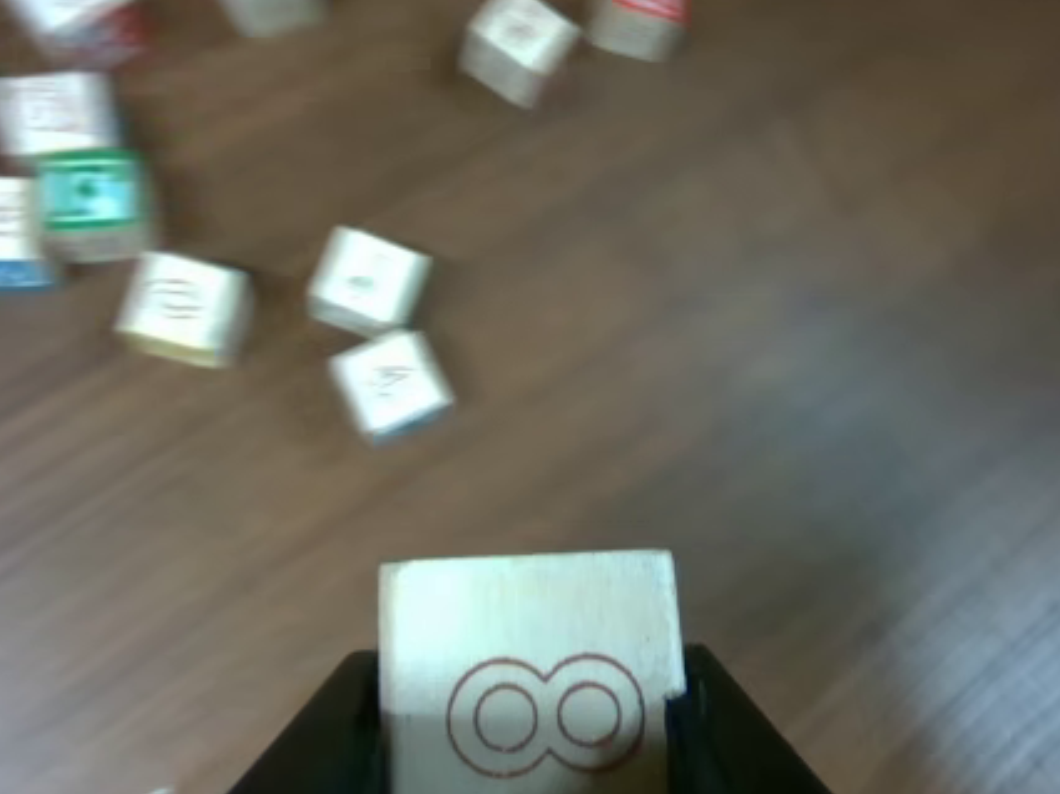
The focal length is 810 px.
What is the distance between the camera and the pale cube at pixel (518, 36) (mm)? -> 327 millimetres
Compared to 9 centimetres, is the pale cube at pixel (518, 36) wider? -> No
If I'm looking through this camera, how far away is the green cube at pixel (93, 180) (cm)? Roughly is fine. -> 28 centimetres
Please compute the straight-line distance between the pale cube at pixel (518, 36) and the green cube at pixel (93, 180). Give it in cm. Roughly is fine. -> 17 centimetres
